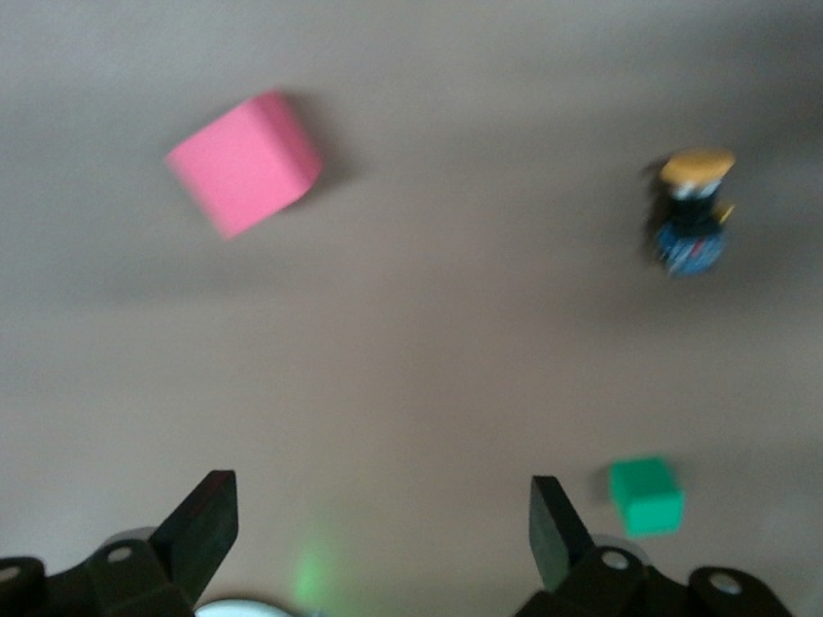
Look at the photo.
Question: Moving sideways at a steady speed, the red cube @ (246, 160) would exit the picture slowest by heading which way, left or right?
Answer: right

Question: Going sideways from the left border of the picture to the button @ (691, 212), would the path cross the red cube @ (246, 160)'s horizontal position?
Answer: yes

